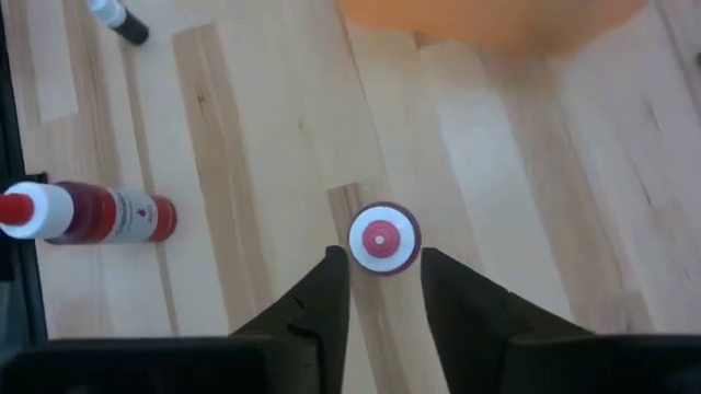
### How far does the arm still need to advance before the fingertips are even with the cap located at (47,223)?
Approximately 59 mm.

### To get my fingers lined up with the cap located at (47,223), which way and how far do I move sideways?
Left: 158 mm.

